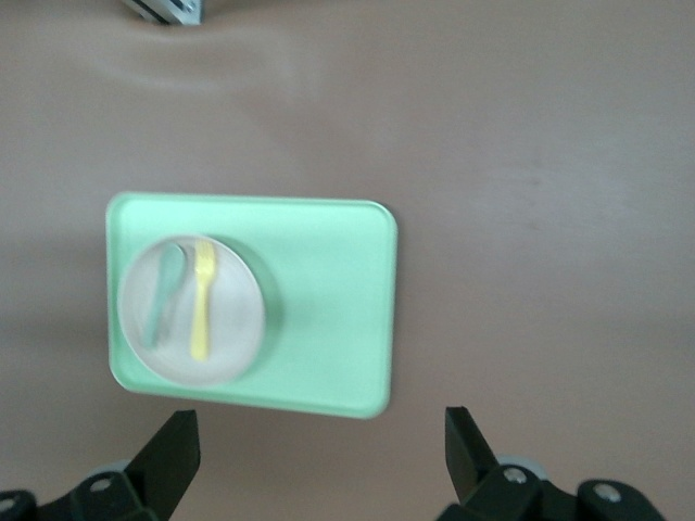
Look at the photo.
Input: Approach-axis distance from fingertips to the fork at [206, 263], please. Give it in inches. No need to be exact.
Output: About 15 in
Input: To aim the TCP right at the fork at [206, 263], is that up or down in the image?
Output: Up
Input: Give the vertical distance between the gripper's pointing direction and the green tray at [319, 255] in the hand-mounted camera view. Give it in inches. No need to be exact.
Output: Up: 1 in
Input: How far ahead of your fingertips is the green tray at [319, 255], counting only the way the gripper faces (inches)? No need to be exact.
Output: About 14 in
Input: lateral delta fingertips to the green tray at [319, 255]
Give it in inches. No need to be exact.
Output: Left: 1 in
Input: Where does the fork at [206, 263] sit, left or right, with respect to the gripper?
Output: Left
